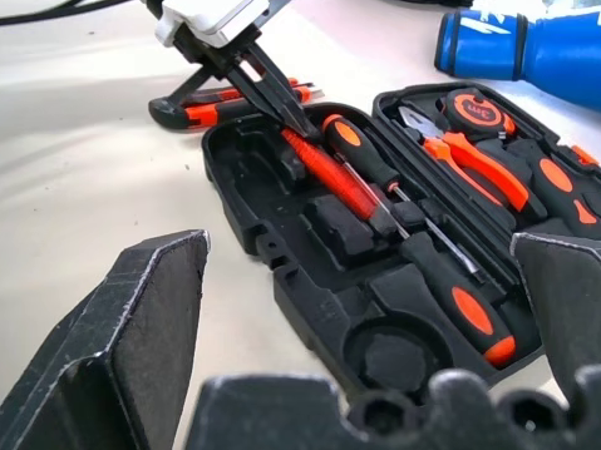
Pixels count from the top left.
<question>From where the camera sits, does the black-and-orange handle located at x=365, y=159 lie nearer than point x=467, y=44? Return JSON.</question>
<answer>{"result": true}</answer>
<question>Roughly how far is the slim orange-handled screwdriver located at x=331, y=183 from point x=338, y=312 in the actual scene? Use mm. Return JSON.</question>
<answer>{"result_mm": 101}</answer>
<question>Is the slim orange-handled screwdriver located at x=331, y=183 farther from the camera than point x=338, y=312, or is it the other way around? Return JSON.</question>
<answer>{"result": "slim orange-handled screwdriver located at x=331, y=183"}</answer>
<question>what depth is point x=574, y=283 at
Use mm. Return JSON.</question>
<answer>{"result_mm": 76}</answer>
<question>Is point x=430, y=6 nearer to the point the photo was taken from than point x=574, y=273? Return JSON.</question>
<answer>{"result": false}</answer>
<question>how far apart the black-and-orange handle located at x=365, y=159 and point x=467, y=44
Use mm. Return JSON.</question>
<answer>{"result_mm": 230}</answer>
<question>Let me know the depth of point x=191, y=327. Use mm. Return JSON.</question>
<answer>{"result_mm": 91}</answer>
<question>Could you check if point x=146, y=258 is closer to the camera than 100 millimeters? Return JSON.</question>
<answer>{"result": true}</answer>
